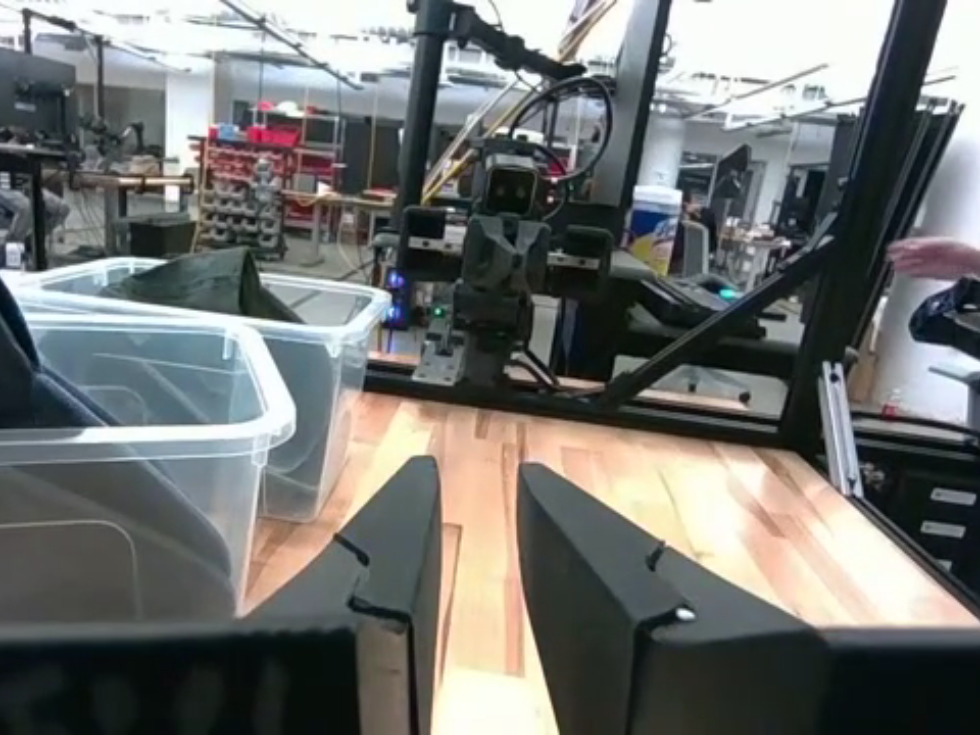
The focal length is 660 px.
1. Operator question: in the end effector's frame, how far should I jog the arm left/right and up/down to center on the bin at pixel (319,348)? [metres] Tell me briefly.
Shift 0.085 m left and 0.084 m down.
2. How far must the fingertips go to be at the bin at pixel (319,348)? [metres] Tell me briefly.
Close to 0.360 m.
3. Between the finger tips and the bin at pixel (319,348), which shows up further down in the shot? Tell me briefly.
In the shot, the finger tips appear further down.
